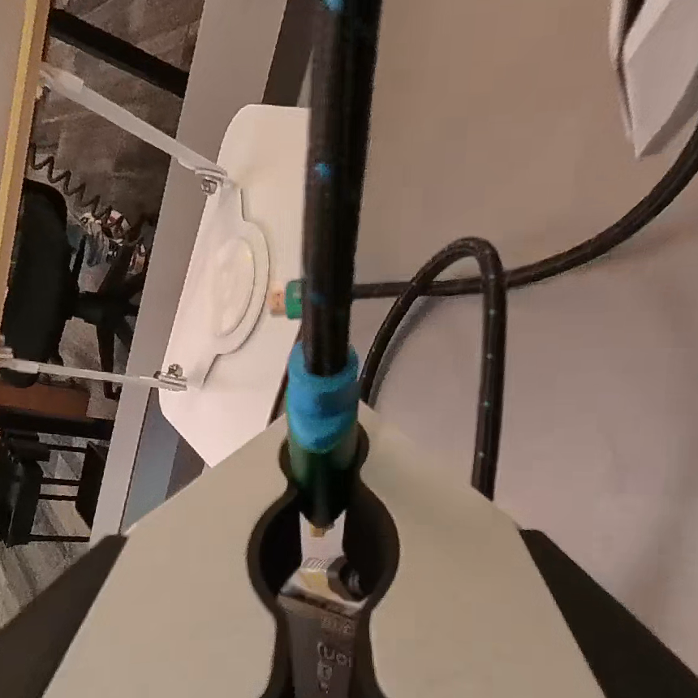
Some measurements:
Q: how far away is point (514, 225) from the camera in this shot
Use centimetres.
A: 28.3
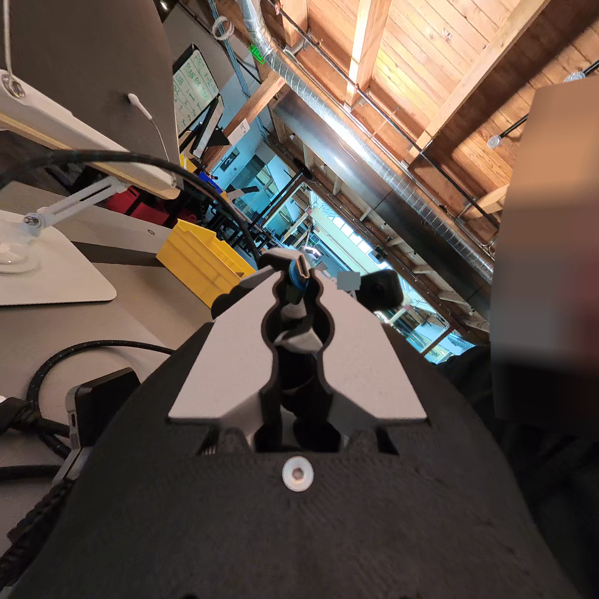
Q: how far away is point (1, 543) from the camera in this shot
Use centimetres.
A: 13.8
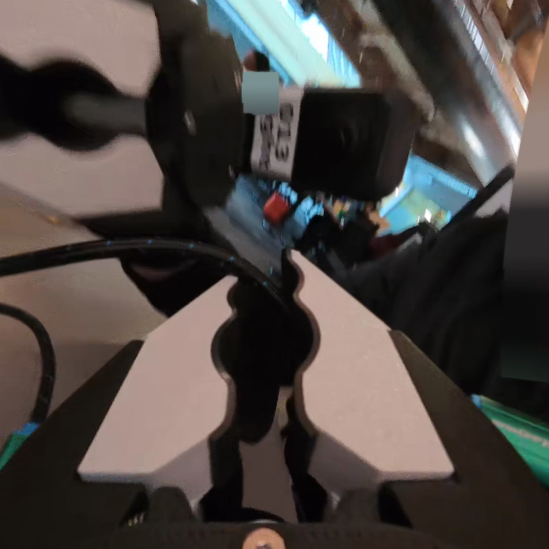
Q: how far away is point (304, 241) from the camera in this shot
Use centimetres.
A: 426.5
